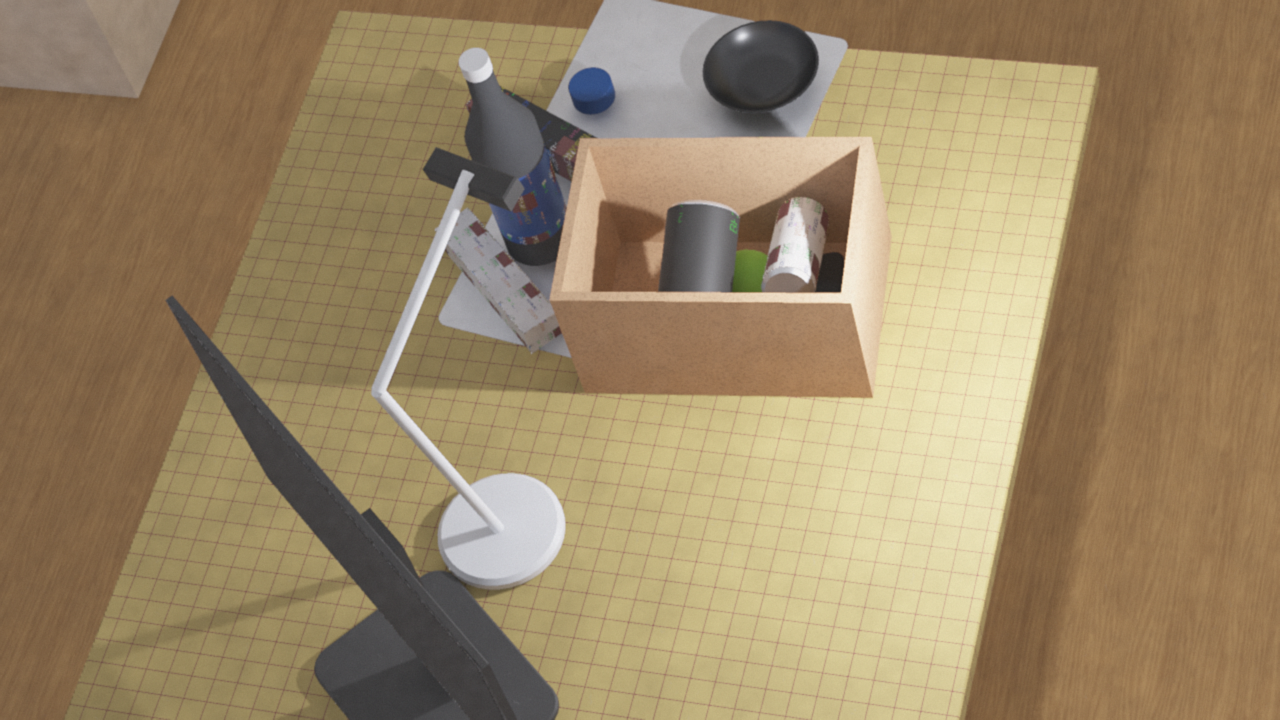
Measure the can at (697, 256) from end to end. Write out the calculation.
Actual size ≈ 9.4 cm
Opposite edges: (694, 292), (704, 201)
Size in the image = √((704 - 694)² + (292 - 201)²) = 92 px
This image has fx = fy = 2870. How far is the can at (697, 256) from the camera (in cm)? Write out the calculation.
Distance = focal length × actual size / size in the image = 2870 × 9.4 / 92 = 293.2 cm
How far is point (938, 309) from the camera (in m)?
2.94
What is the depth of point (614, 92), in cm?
316.8
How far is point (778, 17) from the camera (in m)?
4.37
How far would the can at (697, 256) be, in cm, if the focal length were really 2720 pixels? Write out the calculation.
Distance = focal length × actual size / size in the image = 2720 × 9.4 / 92 = 277.9 cm
